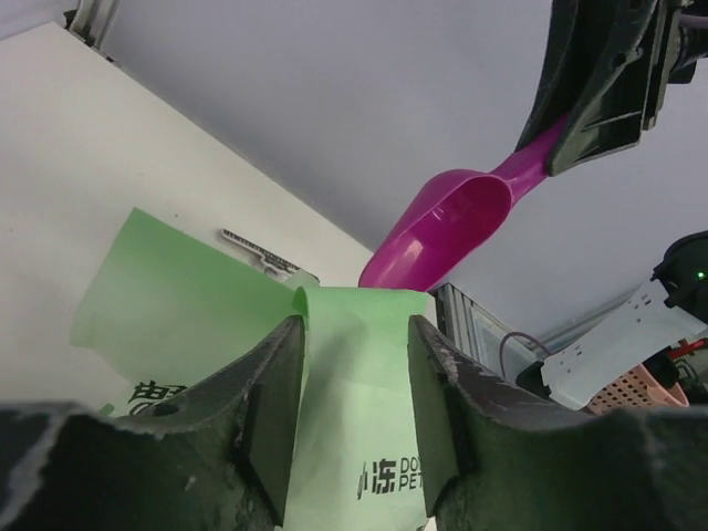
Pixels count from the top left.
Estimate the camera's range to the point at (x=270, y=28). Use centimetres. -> Roughly 59.1 cm.
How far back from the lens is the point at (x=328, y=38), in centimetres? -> About 59.6 cm.
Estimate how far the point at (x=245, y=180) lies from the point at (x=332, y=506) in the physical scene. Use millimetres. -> ~531 mm
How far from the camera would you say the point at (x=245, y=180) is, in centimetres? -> The camera is 61.7 cm from the point at (x=245, y=180).
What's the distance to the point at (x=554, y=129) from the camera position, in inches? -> 12.0 in, roughly.
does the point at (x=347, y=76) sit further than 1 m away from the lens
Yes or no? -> No
